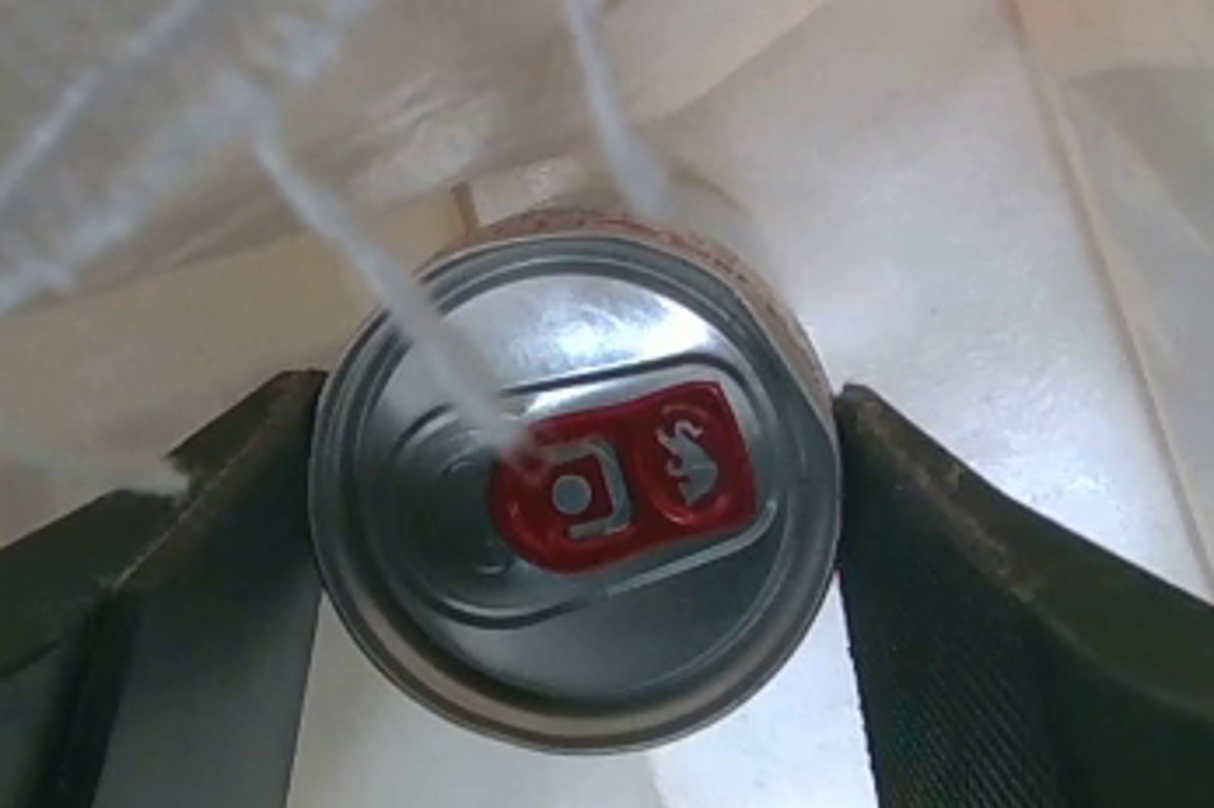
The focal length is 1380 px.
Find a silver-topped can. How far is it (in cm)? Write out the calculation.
Pixel: (586, 592)
Edges: (575, 208), (575, 750)
Size in pixels = 750 - 208 = 542 px
Real size: about 5.2 cm
Distance = focal length * real size / size in pixels = 1380 * 5.2 / 542 = 13.2 cm
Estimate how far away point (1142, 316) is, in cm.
24.5
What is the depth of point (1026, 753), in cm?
7.7
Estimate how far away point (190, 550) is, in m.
0.096
